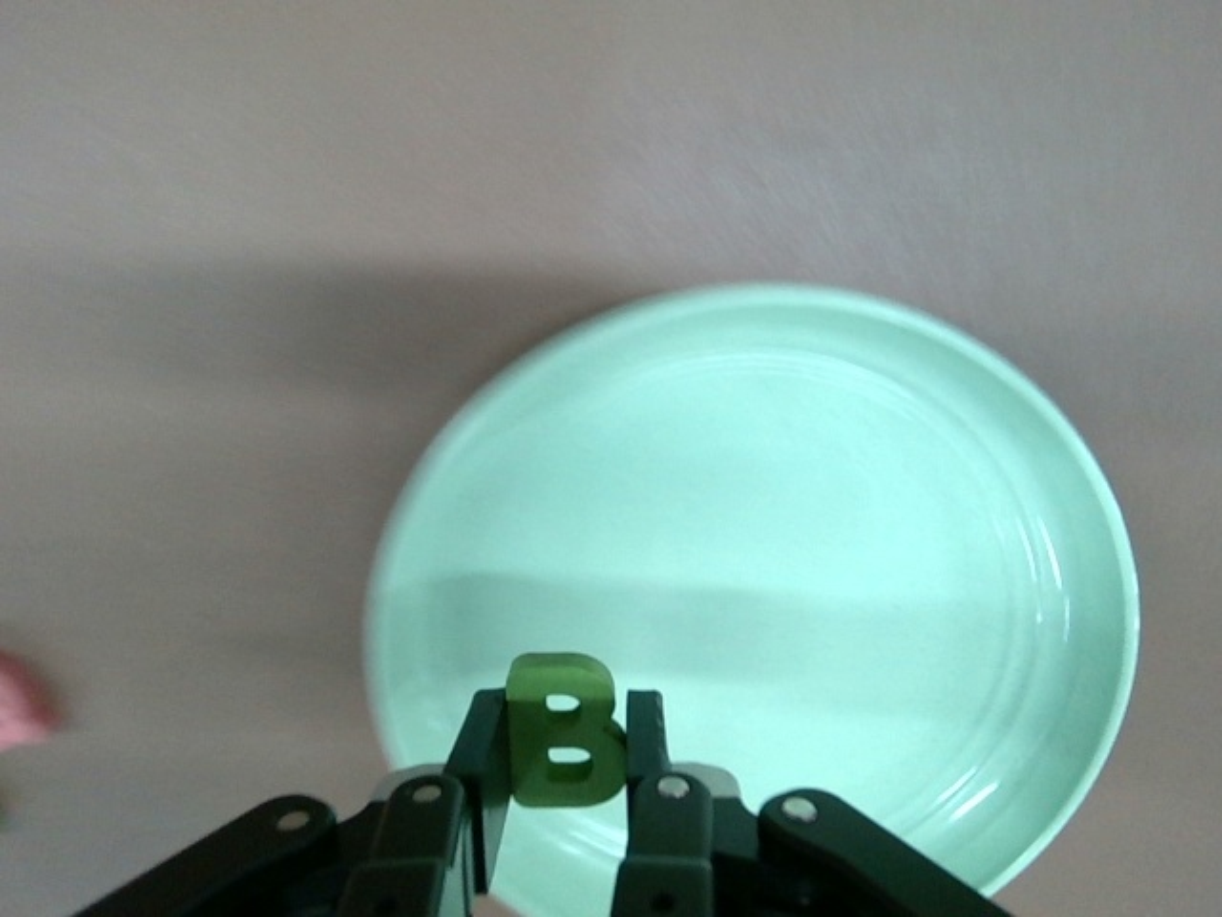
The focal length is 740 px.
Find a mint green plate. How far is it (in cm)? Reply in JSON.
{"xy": [799, 507], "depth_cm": 20.3}
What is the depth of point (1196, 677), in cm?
21.6
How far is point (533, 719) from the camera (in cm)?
14.9
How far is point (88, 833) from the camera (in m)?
0.242
